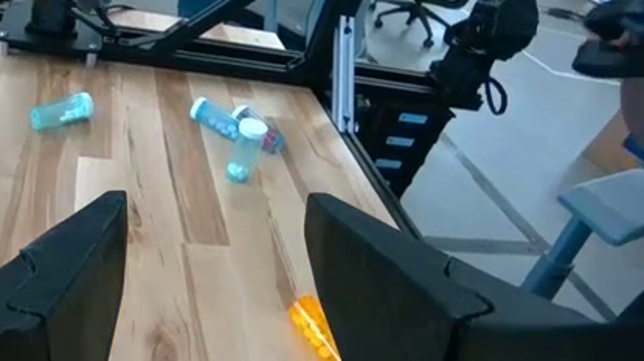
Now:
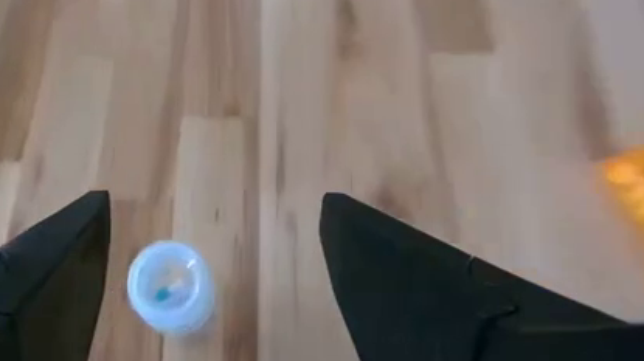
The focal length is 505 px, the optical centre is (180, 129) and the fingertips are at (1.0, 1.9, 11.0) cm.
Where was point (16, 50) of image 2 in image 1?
out of view
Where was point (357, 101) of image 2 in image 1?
[141, 270]
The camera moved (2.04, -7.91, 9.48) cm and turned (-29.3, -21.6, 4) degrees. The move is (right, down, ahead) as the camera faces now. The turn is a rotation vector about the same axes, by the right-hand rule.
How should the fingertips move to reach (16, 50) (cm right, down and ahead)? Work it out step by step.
In image 1: out of view, so can't triangulate
Depth by eye: about 31.7 cm
Right of the camera = (x - centre x) * depth / focal length = (16 - 180) * 31.7 / 505 = -10.3 cm
Down from the camera = (y - centre y) * depth / focal length = (50 - 129) * 31.7 / 505 = -5.0 cm
Offset = (right, down, depth) - fingertips = (-10.3, -5.0, 31.7) - (1.0, 1.9, 11.0) = (-11.3, -6.9, 20.7) cm
If I closed now, would that point be between the fingertips? no
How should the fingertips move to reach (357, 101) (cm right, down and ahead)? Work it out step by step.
In image 1: (141, 270)
Lens distortion: small
Corrected for the turn = (141, 270) rotated by (29.3, 21.6, -4) degrees = (341, -1)
Shift in y = -1 - 101 = -102 px
Pixels from centre = -1 - 129 = -130 px
Depth = (focal length * move down - pixels from centre * move ahead) / shift = (505 * (-7.91) - (-130) * 9.48) / (-102) = (-3994.55 - (-1232.4)) / (-102) = -2762.15 / (-102) = 27.1 cm
Right of the camera = (x - centre x) * depth / focal length = (357 - 180) * 27.1 / 505 = 9.5 cm
Down from the camera = (y - centre y) * depth / focal length = (101 - 129) * 27.1 / 505 = -1.5 cm
Offset = (right, down, depth) - fingertips = (9.5, -1.5, 27.1) - (1.0, 1.9, 11.0) = (8.5, -3.4, 16.1) cm
If I closed now, would that point be between the fingertips? no
